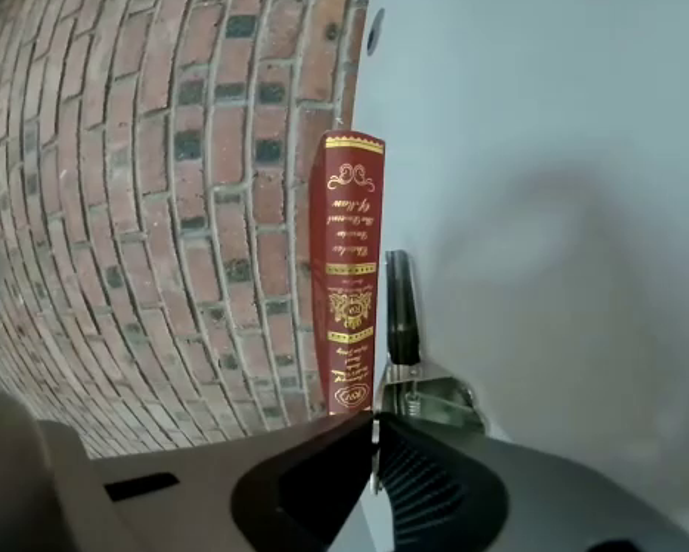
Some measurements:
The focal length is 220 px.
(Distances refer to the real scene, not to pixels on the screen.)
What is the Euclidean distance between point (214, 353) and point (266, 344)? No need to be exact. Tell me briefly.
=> The distance is about 10 centimetres.
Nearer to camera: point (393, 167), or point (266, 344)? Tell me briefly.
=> Looks like point (393, 167).
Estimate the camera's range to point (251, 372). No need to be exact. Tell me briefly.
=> It's about 42 centimetres away.
